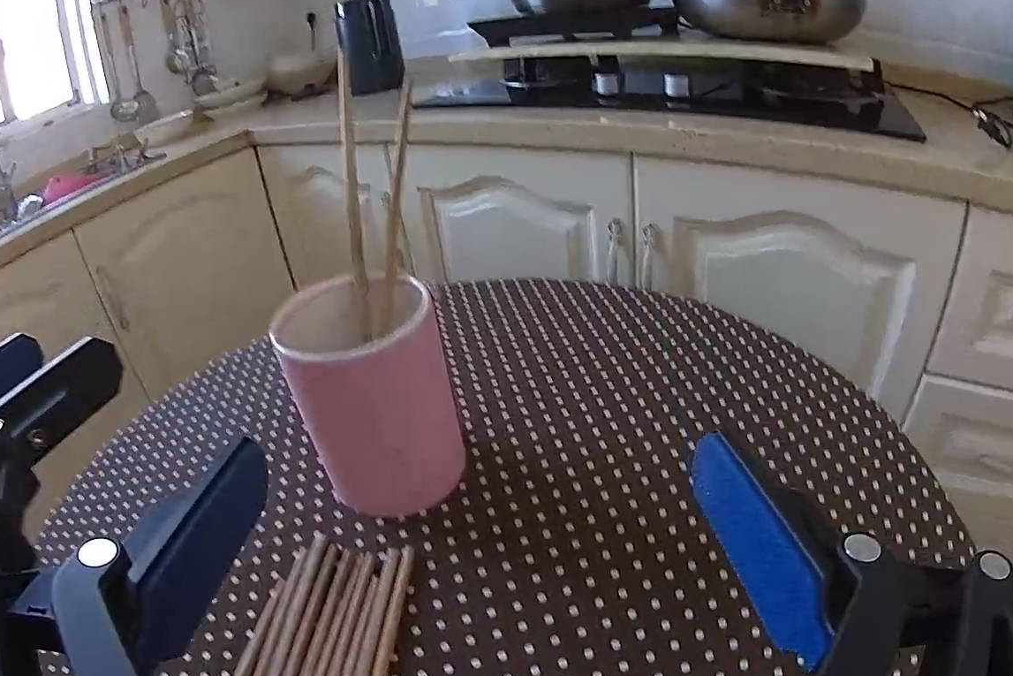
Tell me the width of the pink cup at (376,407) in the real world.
Approximately 3.0 inches
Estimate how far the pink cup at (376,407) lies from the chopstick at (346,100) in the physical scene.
Approximately 7.0 inches
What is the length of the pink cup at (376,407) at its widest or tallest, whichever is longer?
Approximately 5.3 inches
